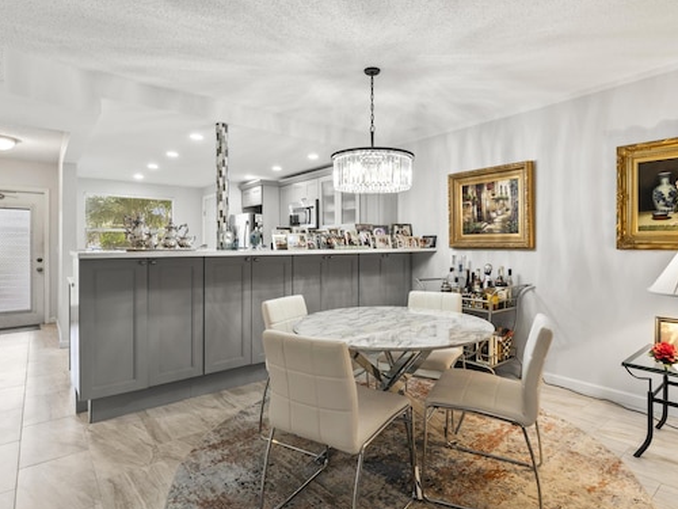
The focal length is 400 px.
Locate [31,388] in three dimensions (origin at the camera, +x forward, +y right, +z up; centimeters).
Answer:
(346, -247, -108)

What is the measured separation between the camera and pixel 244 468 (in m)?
2.21

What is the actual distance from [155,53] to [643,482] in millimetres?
3720

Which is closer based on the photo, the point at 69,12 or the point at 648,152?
the point at 69,12

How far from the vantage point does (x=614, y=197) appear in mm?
2921

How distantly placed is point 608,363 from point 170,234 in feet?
11.5

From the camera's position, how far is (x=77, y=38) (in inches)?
97.6

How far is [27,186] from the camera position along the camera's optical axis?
585 cm

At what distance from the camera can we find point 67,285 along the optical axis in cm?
473

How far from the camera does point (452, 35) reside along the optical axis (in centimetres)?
230

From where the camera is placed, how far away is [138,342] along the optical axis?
297 centimetres

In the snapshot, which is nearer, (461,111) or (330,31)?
(330,31)

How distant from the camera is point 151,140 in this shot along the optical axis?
169 inches

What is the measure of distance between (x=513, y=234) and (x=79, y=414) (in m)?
3.69

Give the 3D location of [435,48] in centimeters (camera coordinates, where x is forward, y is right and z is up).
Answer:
(246, 61, 130)

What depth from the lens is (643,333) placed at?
2.81 metres

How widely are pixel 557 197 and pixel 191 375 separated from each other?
3279 mm

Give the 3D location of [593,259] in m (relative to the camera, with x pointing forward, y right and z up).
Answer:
(3.07, 2.02, -0.04)

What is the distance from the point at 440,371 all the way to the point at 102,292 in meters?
2.30

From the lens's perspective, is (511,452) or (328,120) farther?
(328,120)

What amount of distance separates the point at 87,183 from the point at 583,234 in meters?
7.27

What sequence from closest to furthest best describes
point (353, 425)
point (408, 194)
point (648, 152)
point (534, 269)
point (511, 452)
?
point (353, 425)
point (511, 452)
point (648, 152)
point (534, 269)
point (408, 194)

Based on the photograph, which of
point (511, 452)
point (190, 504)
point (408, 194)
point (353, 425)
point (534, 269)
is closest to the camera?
point (353, 425)
